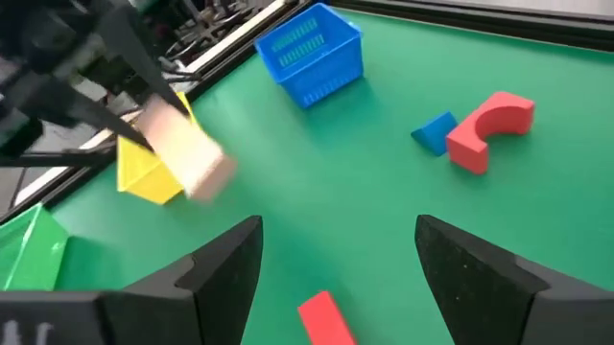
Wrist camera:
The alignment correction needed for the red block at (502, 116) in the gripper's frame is one hundred forty-four millimetres right and thirteen millimetres up.
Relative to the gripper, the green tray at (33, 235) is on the left.
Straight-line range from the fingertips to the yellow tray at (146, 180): three hundred fourteen millimetres.
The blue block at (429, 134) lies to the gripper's right.
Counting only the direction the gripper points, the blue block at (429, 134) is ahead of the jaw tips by one hundred seventy-three millimetres.
